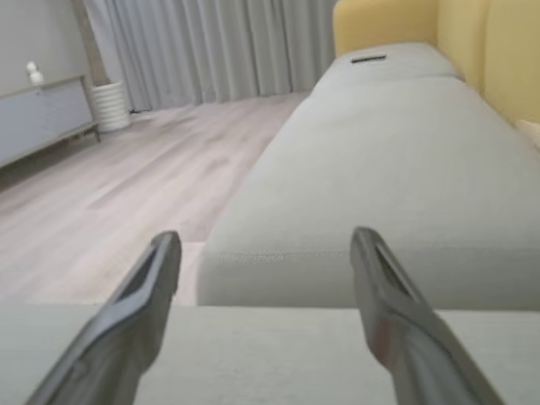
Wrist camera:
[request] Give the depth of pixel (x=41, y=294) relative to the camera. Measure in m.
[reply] 1.226 m
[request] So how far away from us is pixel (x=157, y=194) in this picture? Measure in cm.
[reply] 187.0 cm
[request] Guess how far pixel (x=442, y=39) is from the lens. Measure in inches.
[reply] 86.2 in
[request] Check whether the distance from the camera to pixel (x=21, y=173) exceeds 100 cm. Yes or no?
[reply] yes
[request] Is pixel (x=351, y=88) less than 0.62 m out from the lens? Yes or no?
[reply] no
